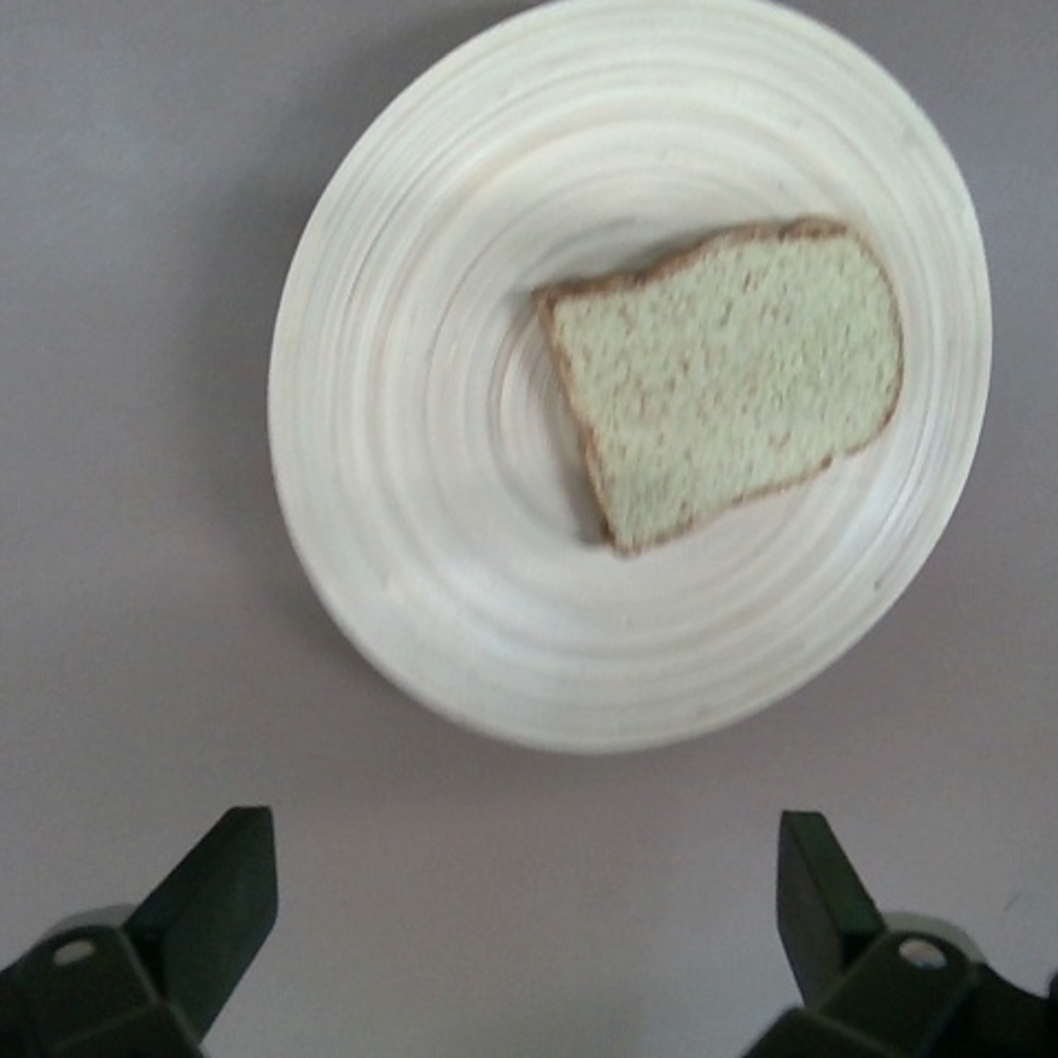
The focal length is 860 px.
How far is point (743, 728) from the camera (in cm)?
46.4
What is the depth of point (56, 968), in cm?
10.0
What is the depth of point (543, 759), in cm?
43.1
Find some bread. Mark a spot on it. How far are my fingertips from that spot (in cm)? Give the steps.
Where the fingertips would meet: at (526, 861), depth ≈ 16.4 cm
Bread: at (728, 369), depth ≈ 35.5 cm
Forward = object depth − fingertip depth = 35.5 − 16.4 = 19.1 cm
Right of the fingertips ≈ 7.2 cm
Down from the fingertips ≈ -13.3 cm
Total distance = √(forward² + right² + down²) = √(19.1² + 7.2² + (-13.3)²) = 24.4 cm
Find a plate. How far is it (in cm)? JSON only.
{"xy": [596, 133], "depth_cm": 31.3}
